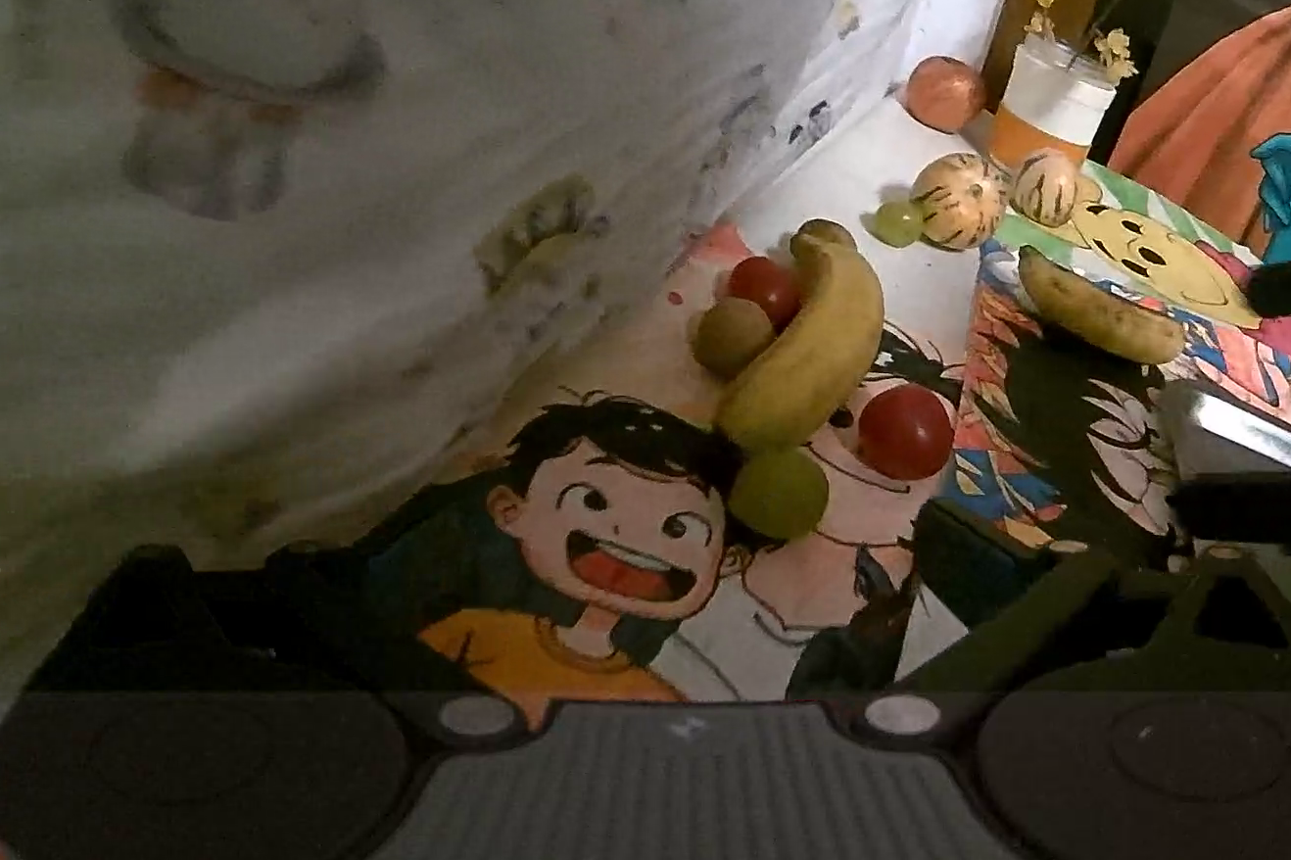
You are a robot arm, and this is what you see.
Suppose the image were accidentally flipped horizontally. Would the green grape near column 783, row 491 then show up to the right or left of the banana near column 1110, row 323? Answer in JSON.
Answer:
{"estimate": "right"}
If a text caption were centered exactly between the red fruit near column 903, row 429 and the banana, on which side of the caption would the red fruit near column 903, row 429 be: right or left? Answer in JSON.
Answer:
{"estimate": "left"}
Which way should the gripper drift, left or right, to bump into the red fruit near column 903, row 429? Answer in JSON.
Answer:
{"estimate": "right"}
